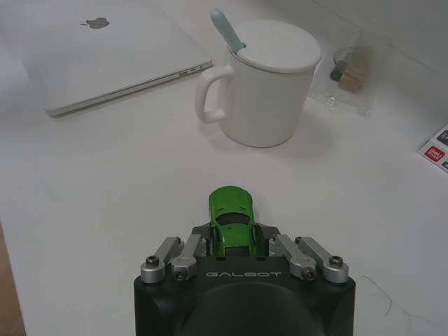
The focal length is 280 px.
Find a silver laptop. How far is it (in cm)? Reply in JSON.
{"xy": [87, 55], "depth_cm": 35.1}
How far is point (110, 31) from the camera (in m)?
0.39
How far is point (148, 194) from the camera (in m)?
0.25
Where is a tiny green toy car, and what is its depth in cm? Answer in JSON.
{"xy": [232, 222], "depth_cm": 20.8}
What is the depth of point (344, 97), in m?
0.35
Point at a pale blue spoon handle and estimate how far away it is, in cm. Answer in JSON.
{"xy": [218, 17], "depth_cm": 20.8}
